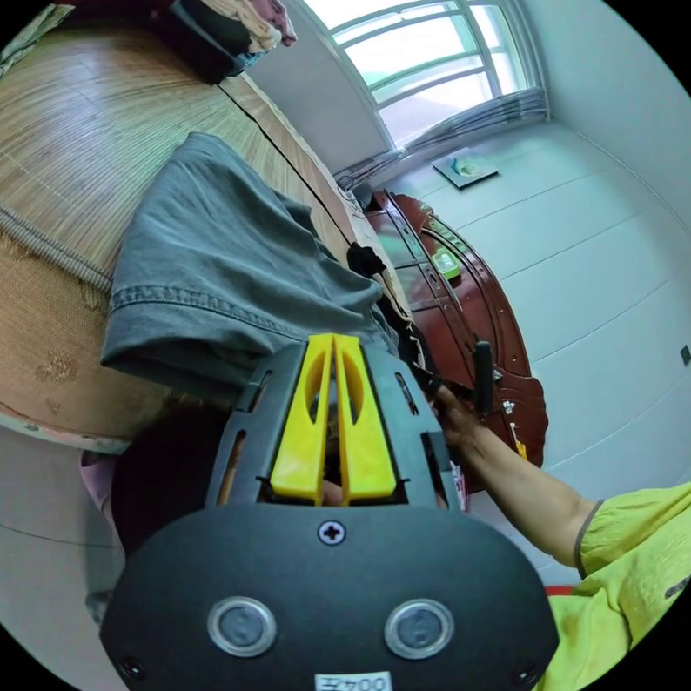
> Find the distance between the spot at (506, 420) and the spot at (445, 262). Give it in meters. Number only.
1.11
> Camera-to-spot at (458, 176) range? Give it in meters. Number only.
1.88
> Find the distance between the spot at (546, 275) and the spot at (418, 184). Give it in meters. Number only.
1.55
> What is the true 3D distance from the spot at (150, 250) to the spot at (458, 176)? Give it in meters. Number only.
2.64
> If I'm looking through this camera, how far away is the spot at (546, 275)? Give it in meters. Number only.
1.29
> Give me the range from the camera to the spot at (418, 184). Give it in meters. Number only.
2.12
